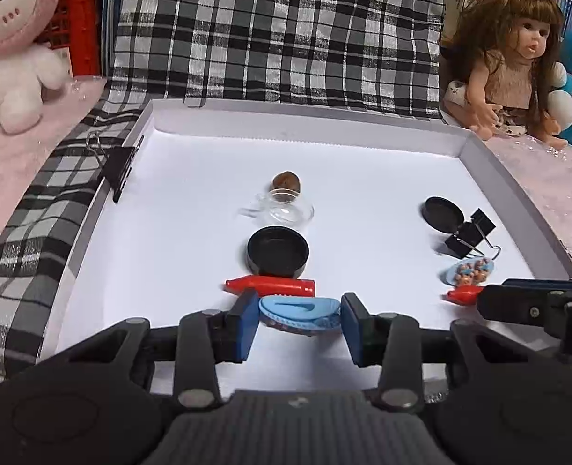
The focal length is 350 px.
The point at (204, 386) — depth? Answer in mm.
approximately 66 mm

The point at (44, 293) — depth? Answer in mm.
approximately 148 mm

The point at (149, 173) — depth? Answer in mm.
approximately 235 mm

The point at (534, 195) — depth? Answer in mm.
approximately 302 mm

